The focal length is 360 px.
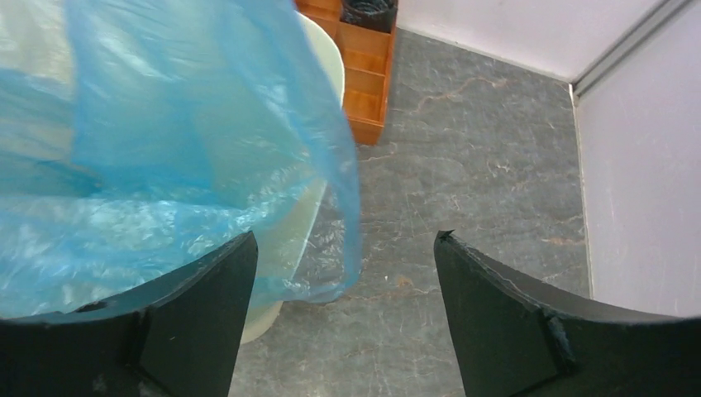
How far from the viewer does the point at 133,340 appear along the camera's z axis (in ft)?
0.210

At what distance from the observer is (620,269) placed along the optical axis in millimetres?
477

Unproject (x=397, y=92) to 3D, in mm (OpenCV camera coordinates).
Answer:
(76, -167, 556)

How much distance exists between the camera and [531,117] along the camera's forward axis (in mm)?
588

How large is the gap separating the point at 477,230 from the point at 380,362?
0.216 metres

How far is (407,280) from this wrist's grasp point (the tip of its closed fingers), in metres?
0.307

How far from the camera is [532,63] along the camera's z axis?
650 mm

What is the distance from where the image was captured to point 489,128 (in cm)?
56.1

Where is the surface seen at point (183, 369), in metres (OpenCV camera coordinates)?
(-0.039, 0.040, 0.083)

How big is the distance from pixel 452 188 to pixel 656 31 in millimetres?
396

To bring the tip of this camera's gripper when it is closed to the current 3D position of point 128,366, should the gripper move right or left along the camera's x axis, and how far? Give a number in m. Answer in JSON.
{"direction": "left", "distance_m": 0.037}

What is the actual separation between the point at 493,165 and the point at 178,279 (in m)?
0.518

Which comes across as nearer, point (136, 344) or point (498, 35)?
point (136, 344)

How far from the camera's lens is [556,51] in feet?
2.049

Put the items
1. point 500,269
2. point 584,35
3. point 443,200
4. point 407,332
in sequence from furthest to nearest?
point 584,35 → point 443,200 → point 407,332 → point 500,269

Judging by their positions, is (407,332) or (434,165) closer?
(407,332)

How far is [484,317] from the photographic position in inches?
3.73

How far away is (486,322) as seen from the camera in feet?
0.308

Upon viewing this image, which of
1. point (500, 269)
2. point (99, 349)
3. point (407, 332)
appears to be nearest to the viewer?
point (99, 349)

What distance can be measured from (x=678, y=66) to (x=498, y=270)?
59.4 centimetres

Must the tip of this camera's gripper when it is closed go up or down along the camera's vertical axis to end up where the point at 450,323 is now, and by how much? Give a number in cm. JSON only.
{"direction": "down", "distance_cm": 2.7}

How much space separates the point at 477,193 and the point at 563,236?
13.7 centimetres

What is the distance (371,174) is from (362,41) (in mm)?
219

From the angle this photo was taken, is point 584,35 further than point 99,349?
Yes

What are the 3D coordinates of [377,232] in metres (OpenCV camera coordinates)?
(0.036, 0.042, 0.455)

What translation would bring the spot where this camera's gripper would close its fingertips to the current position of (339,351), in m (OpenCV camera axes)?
(-0.009, 0.149, 0.241)

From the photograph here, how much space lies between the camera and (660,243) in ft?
1.431
